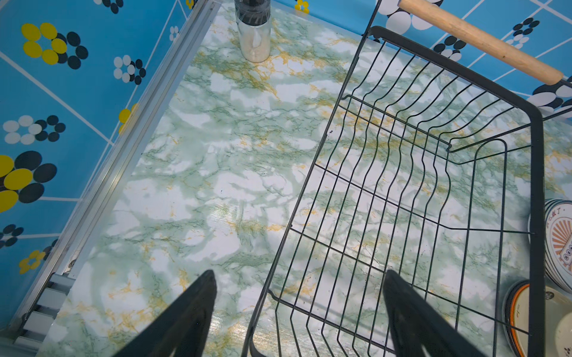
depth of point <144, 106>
Around 40.4 cm.
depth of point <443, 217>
Around 41.2 cm.
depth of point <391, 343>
Around 7.9 cm.
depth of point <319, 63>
Around 46.3 cm.
